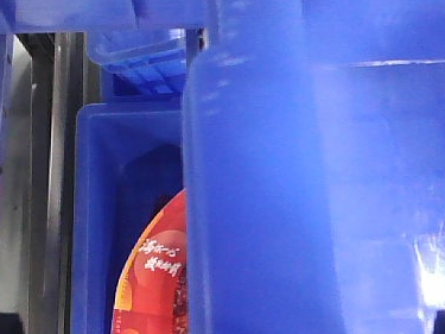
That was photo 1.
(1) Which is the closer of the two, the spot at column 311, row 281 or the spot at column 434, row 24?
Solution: the spot at column 311, row 281
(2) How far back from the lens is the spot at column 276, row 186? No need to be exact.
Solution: 101 millimeters
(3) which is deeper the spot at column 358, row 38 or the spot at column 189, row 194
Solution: the spot at column 358, row 38
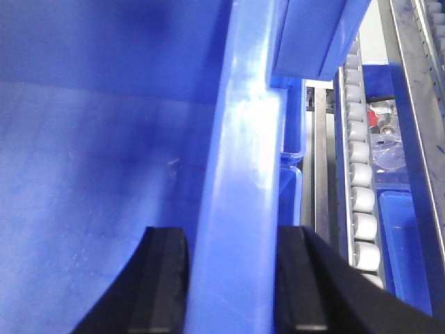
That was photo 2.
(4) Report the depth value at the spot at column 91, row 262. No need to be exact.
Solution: 254 millimeters
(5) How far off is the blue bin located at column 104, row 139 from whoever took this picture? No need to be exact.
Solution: 295 millimeters
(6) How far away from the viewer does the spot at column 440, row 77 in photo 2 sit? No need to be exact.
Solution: 485 millimeters
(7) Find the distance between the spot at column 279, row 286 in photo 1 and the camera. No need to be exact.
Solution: 96 millimeters
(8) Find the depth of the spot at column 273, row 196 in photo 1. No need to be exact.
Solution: 100 millimeters
